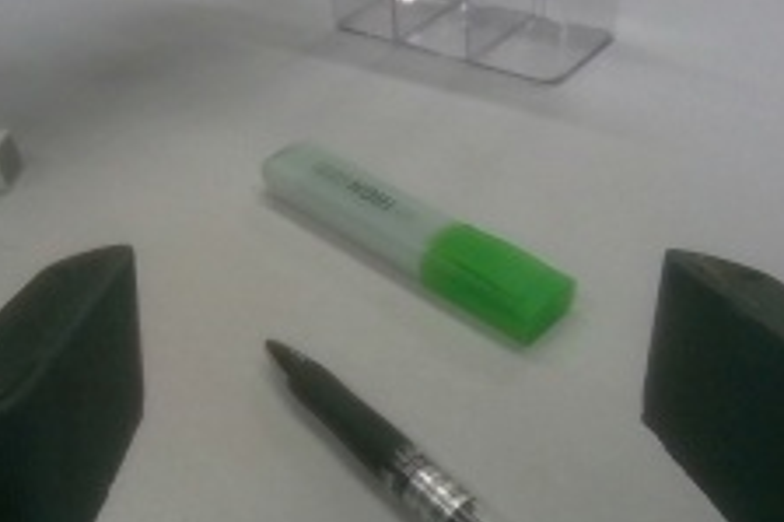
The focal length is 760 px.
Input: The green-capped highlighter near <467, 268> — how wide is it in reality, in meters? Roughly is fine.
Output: about 0.02 m
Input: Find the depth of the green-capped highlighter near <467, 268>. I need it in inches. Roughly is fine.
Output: about 9 in
